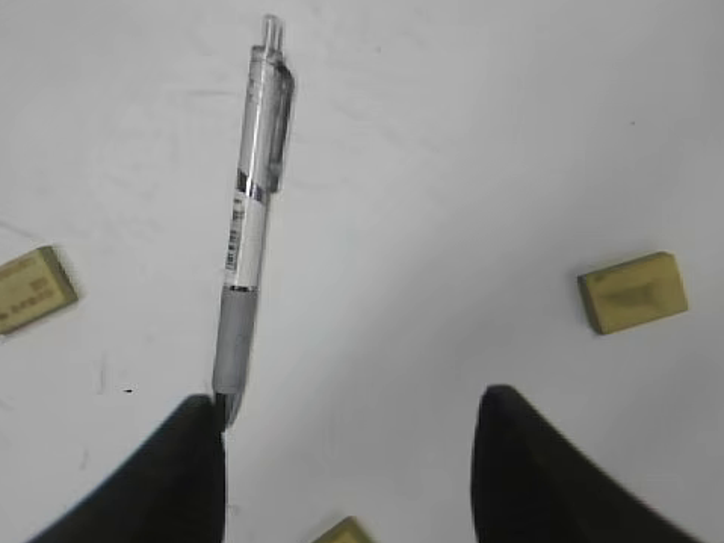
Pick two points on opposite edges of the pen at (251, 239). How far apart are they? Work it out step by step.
Physical size ≈ 14.5 cm
Opposite edges: (229, 426), (279, 19)
Size in the image = √((279 − 229)² + (426 − 19)²) = 410 px
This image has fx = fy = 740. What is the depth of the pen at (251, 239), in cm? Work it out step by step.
Depth = focal length × physical size ÷ size in the image = 740 × 14.5 ÷ 410 = 26.2 cm
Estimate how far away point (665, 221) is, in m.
0.268
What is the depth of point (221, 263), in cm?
26.5
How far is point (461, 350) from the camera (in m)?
0.272
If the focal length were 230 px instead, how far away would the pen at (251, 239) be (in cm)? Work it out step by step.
Depth = focal length × physical size ÷ size in the image = 230 × 14.5 ÷ 410 = 8.1 cm
